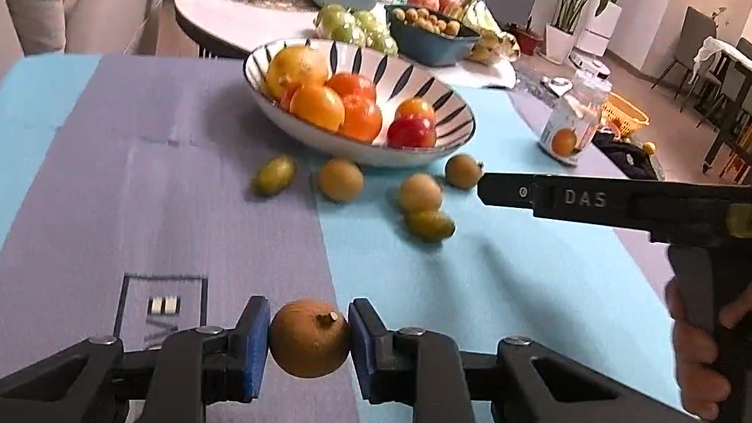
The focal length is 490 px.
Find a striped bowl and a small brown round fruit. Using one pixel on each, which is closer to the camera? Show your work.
Striped bowl: pixel (457, 109), depth ≈ 38.3 cm
Small brown round fruit: pixel (309, 337), depth ≈ 13.3 cm
Depths: 13.3 < 38.3
Closer to the camera: small brown round fruit
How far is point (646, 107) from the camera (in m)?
2.976
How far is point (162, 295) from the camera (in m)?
0.214
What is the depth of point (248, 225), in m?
0.265
